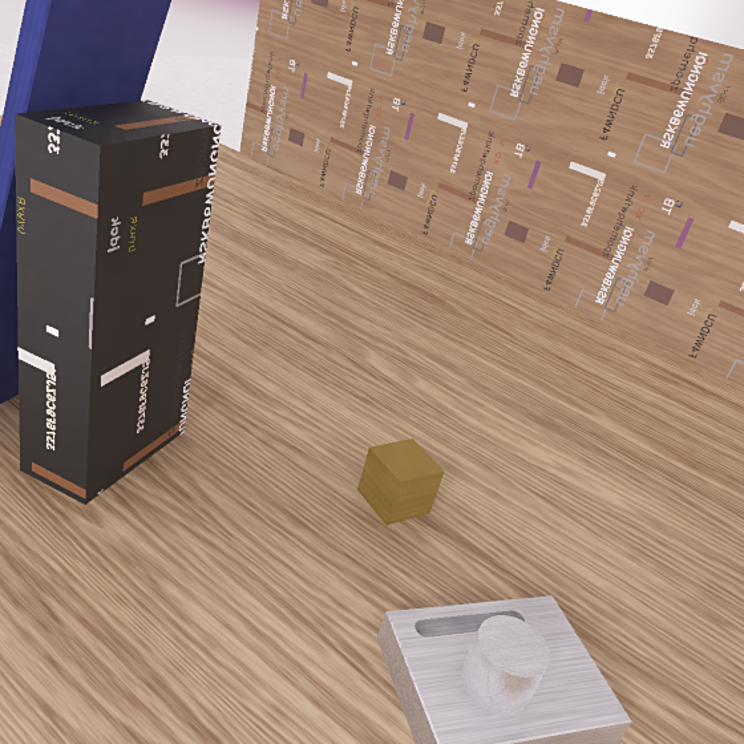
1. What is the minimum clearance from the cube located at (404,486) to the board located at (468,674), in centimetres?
5
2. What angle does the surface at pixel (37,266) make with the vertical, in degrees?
0
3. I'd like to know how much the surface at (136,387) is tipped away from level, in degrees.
90
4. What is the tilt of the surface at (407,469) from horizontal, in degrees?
0
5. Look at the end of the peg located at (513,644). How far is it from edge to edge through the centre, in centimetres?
2
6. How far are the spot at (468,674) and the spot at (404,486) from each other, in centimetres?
9
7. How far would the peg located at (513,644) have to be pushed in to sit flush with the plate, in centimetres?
2
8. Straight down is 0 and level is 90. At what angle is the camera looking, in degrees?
61
